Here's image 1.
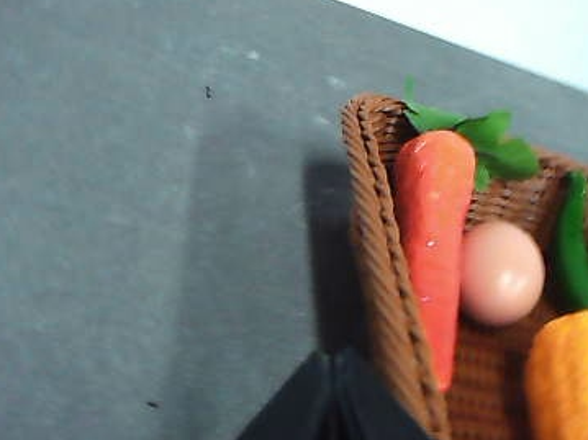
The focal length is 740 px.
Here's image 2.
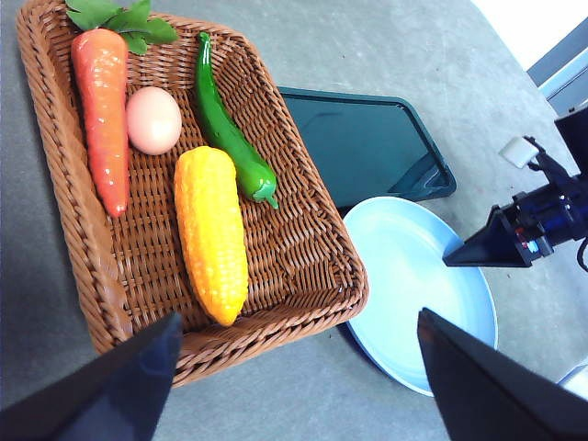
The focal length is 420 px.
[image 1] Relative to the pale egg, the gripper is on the left.
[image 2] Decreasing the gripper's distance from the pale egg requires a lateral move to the left.
